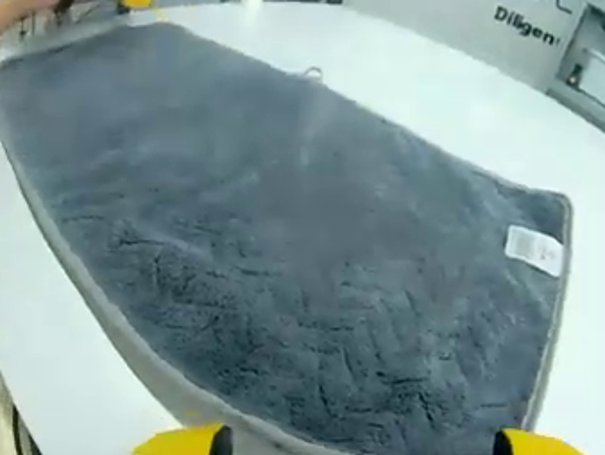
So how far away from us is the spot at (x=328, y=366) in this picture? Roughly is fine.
The depth is 0.16 m.
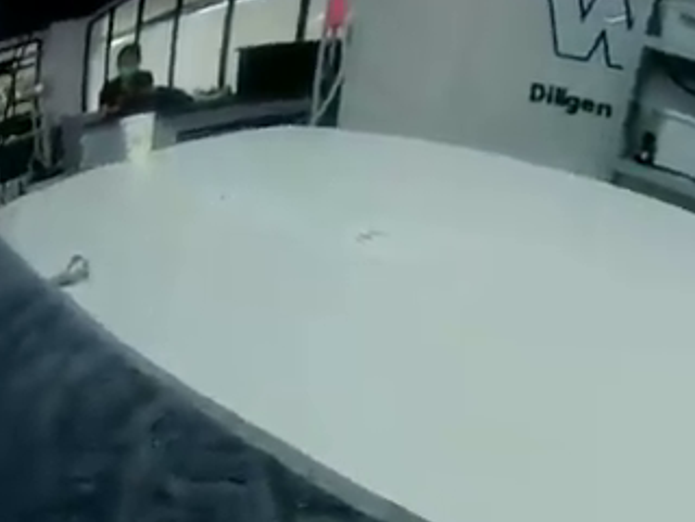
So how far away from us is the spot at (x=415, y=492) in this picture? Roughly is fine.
The depth is 0.14 m.
